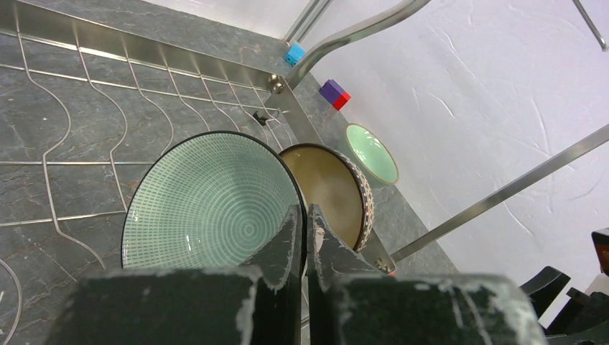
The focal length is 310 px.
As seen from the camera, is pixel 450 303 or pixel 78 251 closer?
pixel 450 303

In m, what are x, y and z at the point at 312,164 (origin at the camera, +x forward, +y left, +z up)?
(0.267, -0.002, 0.008)

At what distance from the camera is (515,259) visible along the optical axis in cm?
56.9

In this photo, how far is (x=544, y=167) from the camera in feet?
1.049

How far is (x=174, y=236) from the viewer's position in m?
0.168

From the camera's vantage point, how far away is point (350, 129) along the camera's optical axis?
512mm

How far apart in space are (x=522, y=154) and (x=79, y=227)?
0.627 m

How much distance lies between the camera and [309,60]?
1.264ft

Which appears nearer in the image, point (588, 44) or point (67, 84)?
point (67, 84)

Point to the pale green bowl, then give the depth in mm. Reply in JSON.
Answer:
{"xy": [208, 201], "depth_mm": 174}

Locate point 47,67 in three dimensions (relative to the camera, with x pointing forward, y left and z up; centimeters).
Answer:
(28.8, 24.6, 10.0)

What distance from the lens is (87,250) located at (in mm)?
224

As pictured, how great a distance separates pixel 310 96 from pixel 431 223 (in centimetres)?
36.2

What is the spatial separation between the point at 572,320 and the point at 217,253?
28.7 centimetres

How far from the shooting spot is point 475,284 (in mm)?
33

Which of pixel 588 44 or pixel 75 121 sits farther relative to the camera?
pixel 588 44

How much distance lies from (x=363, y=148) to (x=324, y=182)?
289 mm

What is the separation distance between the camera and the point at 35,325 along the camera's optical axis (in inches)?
7.25
